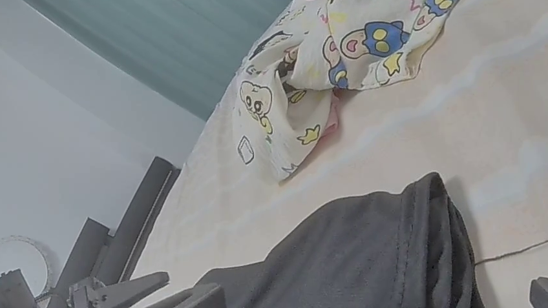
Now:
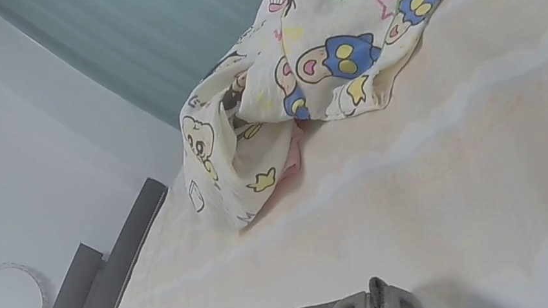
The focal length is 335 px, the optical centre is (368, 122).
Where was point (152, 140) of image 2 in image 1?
[162, 121]
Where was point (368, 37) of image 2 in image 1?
[399, 24]
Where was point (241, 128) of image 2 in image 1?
[290, 93]
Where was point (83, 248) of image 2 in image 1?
[90, 222]
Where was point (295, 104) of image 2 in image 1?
[338, 75]
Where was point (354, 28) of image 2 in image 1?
[388, 16]
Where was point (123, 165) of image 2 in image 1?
[132, 144]
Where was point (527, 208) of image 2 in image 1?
[515, 130]
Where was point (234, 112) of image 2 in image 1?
[286, 79]
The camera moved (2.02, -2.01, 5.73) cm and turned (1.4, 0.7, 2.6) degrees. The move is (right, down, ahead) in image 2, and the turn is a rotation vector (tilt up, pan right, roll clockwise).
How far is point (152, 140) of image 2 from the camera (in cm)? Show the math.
In image 1: (162, 121)
Lens distortion: too large to triangulate
Depth ≈ 228.1 cm
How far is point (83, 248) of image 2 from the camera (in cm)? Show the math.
In image 1: (90, 222)
Lens distortion: too large to triangulate
Depth ≈ 167.4 cm
